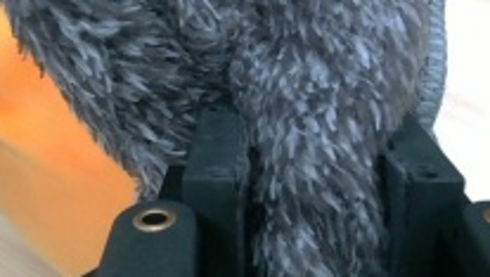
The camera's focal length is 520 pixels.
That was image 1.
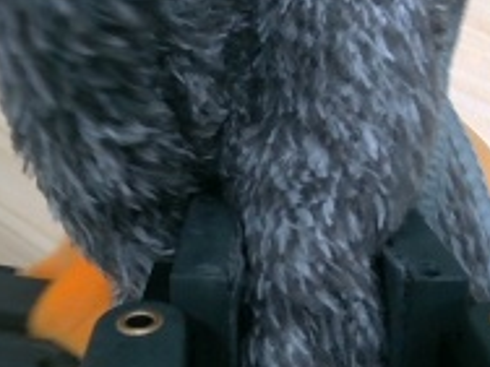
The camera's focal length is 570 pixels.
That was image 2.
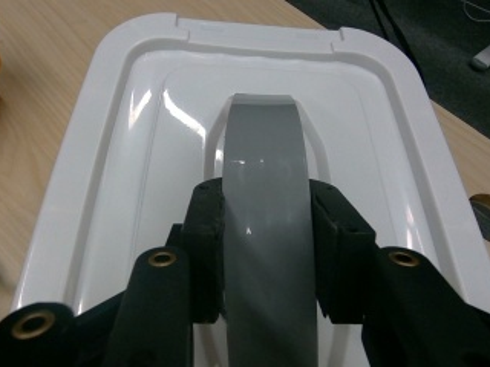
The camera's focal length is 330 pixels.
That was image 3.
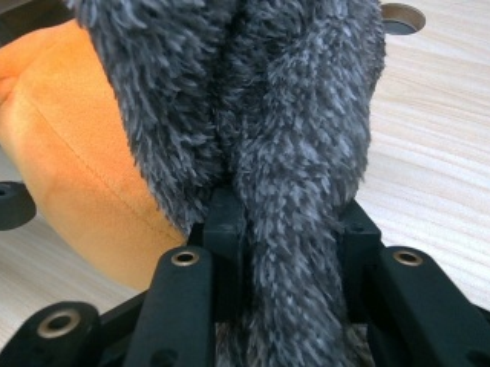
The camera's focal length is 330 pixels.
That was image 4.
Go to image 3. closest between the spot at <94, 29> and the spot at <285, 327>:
The spot at <285, 327>.
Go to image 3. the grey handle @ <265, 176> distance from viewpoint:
9.7 cm.
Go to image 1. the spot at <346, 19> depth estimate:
8.0 cm.
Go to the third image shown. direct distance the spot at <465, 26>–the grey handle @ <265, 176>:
189.9 cm.
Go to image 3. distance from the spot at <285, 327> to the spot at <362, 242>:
3.1 cm.
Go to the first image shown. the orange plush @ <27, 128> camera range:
11.3 cm.
